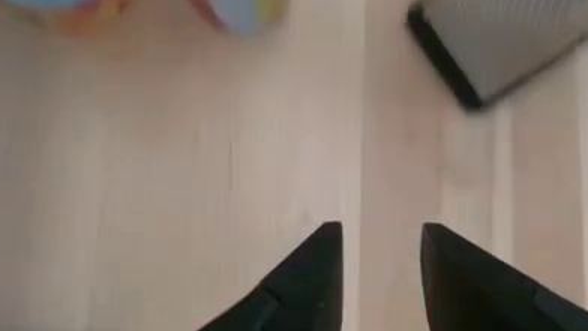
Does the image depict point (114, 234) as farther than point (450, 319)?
Yes

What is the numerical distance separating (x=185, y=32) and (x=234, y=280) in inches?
5.60

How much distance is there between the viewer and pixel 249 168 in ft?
0.898

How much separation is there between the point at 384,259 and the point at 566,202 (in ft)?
0.402

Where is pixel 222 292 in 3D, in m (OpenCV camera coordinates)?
(-0.037, 0.068, 0.261)

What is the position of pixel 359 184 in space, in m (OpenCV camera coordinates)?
(0.038, 0.011, 0.278)

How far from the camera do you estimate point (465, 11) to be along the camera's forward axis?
0.819 ft

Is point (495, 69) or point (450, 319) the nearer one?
point (450, 319)

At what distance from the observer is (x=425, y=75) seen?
0.961 feet

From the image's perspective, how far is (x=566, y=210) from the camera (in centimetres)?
28.7

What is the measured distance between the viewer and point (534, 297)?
0.067 meters

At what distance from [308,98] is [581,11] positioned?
14.6cm

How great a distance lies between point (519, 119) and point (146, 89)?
223mm

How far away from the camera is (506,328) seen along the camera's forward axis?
0.204 feet

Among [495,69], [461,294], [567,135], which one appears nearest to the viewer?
[461,294]

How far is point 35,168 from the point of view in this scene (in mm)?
263

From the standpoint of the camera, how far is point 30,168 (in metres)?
0.263

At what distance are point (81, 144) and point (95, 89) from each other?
3.1 centimetres

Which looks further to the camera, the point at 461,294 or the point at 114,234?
the point at 114,234

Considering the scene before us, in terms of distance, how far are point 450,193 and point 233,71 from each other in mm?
145

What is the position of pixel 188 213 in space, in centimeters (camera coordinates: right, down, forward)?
(-5.6, 2.6, 26.7)

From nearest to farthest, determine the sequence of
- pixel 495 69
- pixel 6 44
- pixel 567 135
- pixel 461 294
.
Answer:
pixel 461 294 < pixel 495 69 < pixel 6 44 < pixel 567 135

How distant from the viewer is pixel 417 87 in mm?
291
